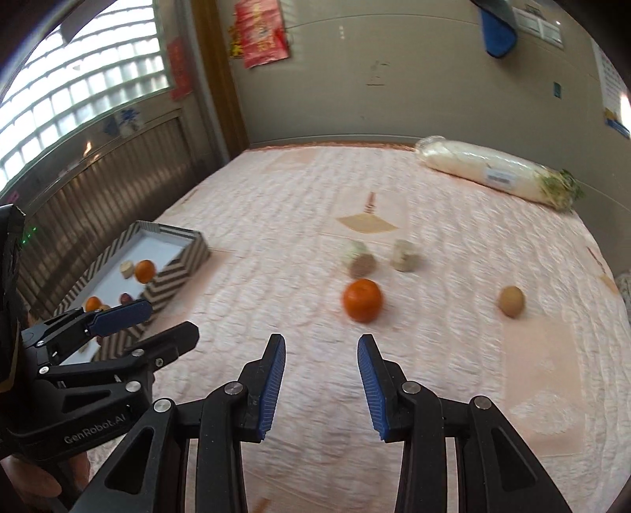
Subtracting the depth of point x=363, y=262 from that of point x=200, y=268 gives 2.3in.
Subtracting the depth of point x=142, y=364 from that of point x=481, y=154 gives 8.0in.
Subtracting the depth of point x=252, y=397 from that of point x=356, y=401 gives 3.1in.
Relative to the camera, point x=247, y=137 sits at a depth of 29.6in.
The vector from point x=142, y=364 to point x=356, y=401 has a length of 5.3in.
Between point x=247, y=137 and point x=481, y=154, the distance is 30.1in.
The straight-line distance between point x=363, y=262 and point x=200, y=268 is 7.7in.
